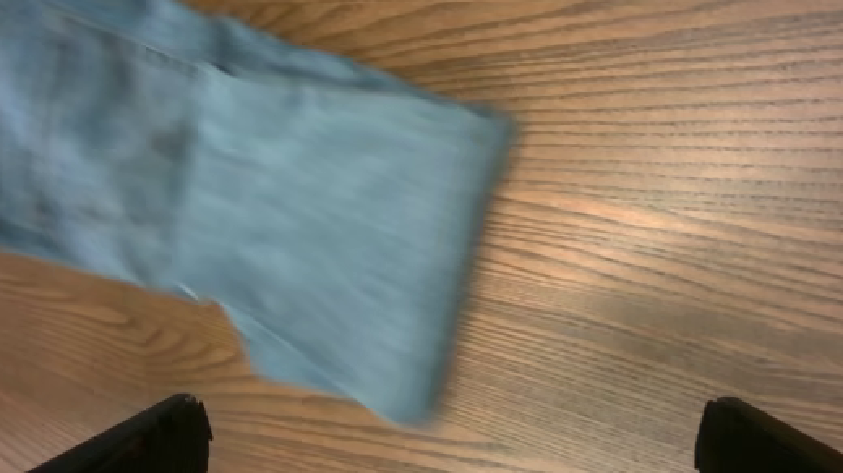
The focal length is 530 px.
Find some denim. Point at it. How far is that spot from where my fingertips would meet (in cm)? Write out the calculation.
Where the fingertips would meet: at (451, 424), depth ≈ 9.5 cm
Denim: at (182, 154), depth ≈ 42.2 cm
Forward = object depth - fingertip depth = 42.2 - 9.5 = 32.7 cm
Right of the fingertips ≈ -21.8 cm
Down from the fingertips ≈ -9.6 cm
Straight-line distance = √(forward² + right² + down²) = √(32.7² + (-21.8)² + (-9.6)²) = 40.5 cm
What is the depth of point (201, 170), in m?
0.42
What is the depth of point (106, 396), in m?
0.49
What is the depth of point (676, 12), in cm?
30.0
